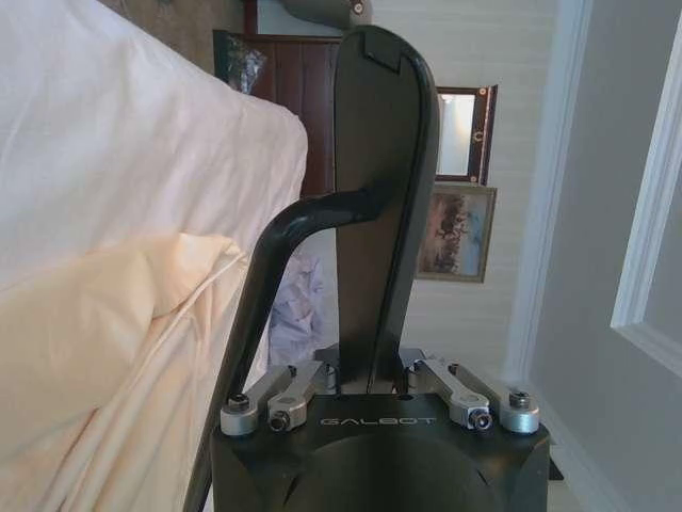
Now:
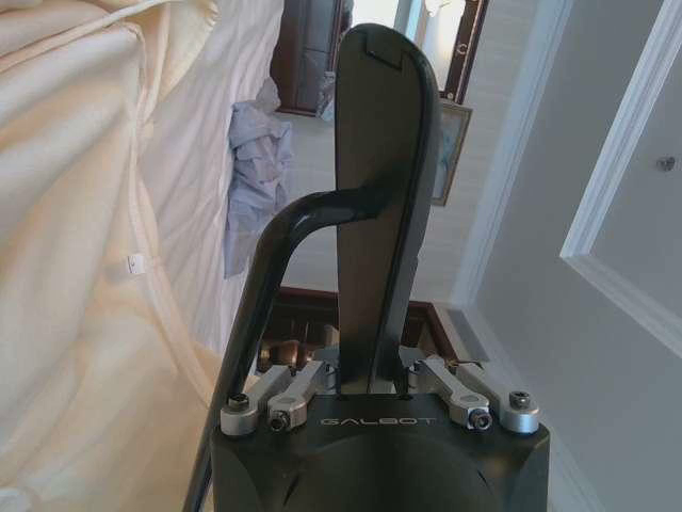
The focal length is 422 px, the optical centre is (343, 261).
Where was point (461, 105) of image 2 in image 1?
[486, 185]
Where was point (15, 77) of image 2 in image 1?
[119, 420]
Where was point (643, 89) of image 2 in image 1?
[663, 157]
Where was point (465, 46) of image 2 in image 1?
[480, 133]
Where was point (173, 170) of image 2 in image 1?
[220, 362]
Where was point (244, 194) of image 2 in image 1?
[283, 331]
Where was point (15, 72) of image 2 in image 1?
[119, 416]
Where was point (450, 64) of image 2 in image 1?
[469, 151]
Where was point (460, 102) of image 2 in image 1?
[484, 183]
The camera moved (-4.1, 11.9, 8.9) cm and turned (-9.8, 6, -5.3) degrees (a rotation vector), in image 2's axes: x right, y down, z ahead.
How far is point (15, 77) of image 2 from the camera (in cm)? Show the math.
In image 1: (119, 420)
Lens distortion: small
Without the rotation = (119, 420) rotated by (9.8, -6, 5.3) degrees = (60, 326)
Disparity in y = 326 - 77 = 249 px
Pixels from centre = 326 - 261 = 65 px
Depth = (focal length * move down - pixels from centre * move ahead) / disparity = (422 * 11.9 - 65 * 8.9) / 249 = (5021.8 - 578.5) / 249 = 4443.3 / 249 = 17.8 cm
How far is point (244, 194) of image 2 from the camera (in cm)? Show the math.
In image 1: (283, 331)
Lens distortion: small
Without the rotation = (283, 331) rotated by (9.8, -6, 5.3) degrees = (235, 251)
Disparity in y = 251 - 194 = 57 px
Pixels from centre = 251 - 261 = -10 px
Depth = (focal length * move down - pixels from centre * move ahead) / disparity = (422 * 11.9 - (-10) * 8.9) / 57 = (5021.8 - (-89)) / 57 = 5110.8 / 57 = 89.7 cm
